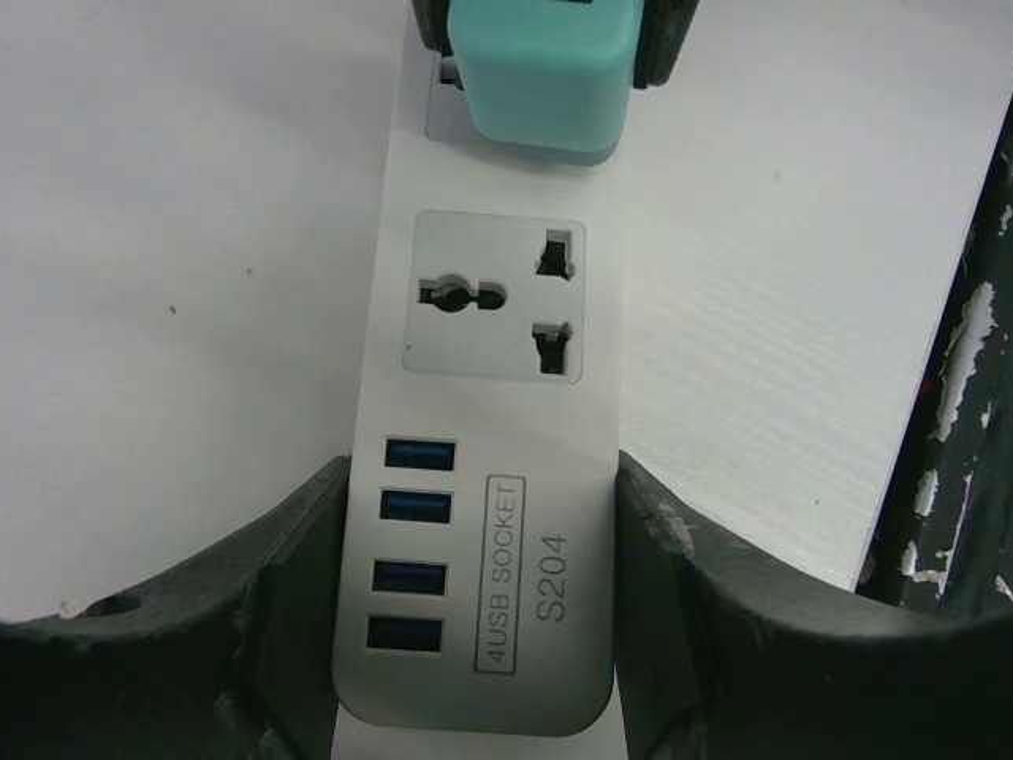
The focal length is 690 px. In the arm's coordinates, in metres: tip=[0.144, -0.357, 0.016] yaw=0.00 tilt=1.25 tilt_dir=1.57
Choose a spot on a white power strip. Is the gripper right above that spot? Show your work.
White power strip: pixel (477, 566)
Spot straight below the gripper: (481, 467)
Gap right in the picture ≈ -0.001 m
Gap up in the picture ≈ -0.023 m
Picture right, in the arm's axes = (cos(yaw), sin(yaw)) = (cos(0.00), sin(0.00)) = (1.000, 0.000)
Picture up, in the arm's axes = (-sin(yaw), cos(yaw)) = (0.000, 1.000)
Move = gap right × picture right + gap up × picture up = -0.001 × (1.000, 0.000) + (-0.023) × (0.000, 1.000) = (-0.001, -0.023) m
New position = tip + move = (0.144, -0.357) + (-0.001, -0.023) = (0.143, -0.380) m
Distance to move = √((-0.001)² + (-0.023)²) = 0.023 m
Lined up (within 0.02 m)? 0.023 ≥ 0.02, so no
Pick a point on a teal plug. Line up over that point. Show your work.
Teal plug: pixel (546, 51)
Spot straight below the gripper: (481, 467)
Gap right in the picture ≈ 0.008 m
Gap up in the picture ≈ 0.037 m
Picture right, in the arm's axes = (cos(yaw), sin(yaw)) = (cos(0.00), sin(0.00)) = (1.000, 0.000)
Picture up, in the arm's axes = (-sin(yaw), cos(yaw)) = (0.000, 1.000)
Move = gap right × picture right + gap up × picture up = 0.008 × (1.000, 0.000) + 0.037 × (0.000, 1.000) = (0.008, 0.037) m
New position = tip + move = (0.144, -0.357) + (0.008, 0.037) = (0.152, -0.320) m
Distance to move = √(0.008² + 0.037²) = 0.038 m
Lined up before moving (within 0.02 m)? 0.038 ≥ 0.02, so no
